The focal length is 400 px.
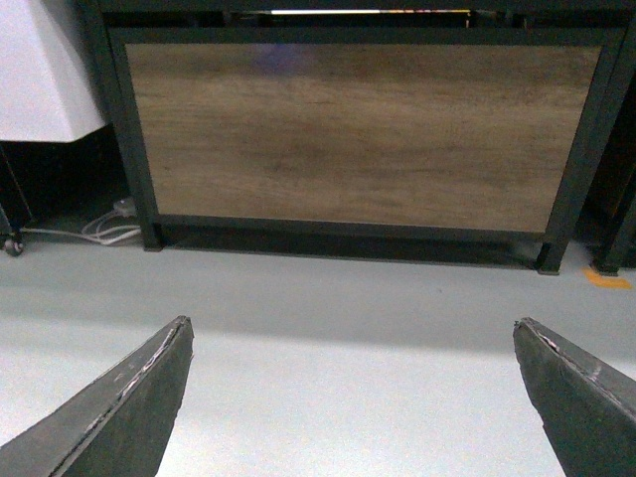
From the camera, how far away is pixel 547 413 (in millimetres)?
88

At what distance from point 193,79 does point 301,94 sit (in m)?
0.239

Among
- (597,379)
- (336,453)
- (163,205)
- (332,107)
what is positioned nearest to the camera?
(597,379)

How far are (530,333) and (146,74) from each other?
96.3 cm

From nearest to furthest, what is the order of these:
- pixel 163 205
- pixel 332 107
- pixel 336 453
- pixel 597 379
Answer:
pixel 597 379, pixel 336 453, pixel 332 107, pixel 163 205

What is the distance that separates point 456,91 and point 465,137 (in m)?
0.101

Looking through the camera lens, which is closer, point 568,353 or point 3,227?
point 568,353

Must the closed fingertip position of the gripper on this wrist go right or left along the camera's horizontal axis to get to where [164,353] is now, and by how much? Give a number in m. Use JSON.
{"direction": "left", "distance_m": 0.041}

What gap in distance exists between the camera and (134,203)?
40.88 inches

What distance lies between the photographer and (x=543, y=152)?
861 mm

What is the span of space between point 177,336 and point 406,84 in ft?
2.742

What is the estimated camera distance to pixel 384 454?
604mm

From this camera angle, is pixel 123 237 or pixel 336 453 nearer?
pixel 336 453

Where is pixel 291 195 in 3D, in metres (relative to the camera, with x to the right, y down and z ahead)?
(-0.066, -0.119, 0.977)

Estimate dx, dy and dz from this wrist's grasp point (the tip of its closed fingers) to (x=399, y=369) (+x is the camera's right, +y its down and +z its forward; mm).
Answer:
(148, 218, 655)

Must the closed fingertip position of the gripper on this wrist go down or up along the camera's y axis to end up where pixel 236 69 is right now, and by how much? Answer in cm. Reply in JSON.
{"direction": "up", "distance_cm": 39.3}

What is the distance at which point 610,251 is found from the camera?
995 mm

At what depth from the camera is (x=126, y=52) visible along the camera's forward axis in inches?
33.16

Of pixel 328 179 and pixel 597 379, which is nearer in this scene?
pixel 597 379

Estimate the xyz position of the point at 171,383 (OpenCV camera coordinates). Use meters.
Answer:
(-0.033, 0.031, 0.088)

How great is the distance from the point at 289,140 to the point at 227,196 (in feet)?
0.729

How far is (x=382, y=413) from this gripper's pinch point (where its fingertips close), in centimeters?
63.6

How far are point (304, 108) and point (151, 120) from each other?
362 millimetres

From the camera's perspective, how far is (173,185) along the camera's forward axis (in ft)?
3.284

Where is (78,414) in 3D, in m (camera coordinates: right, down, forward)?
(-0.041, 0.029, 0.067)

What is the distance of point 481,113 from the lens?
0.833m

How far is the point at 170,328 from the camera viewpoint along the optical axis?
3.54 inches
